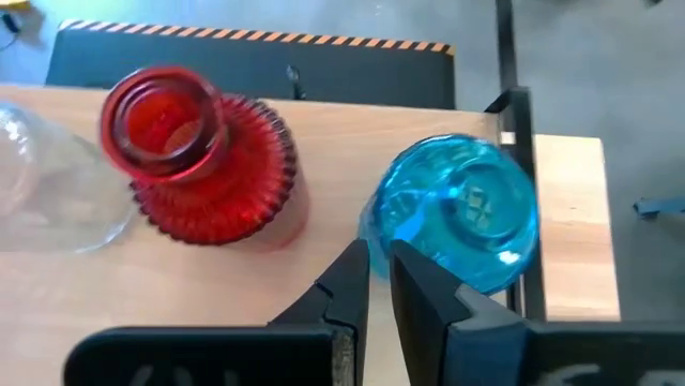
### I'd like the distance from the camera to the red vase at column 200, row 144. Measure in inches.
3.3 in from the camera.

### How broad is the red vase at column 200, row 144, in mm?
Probably around 58 mm.

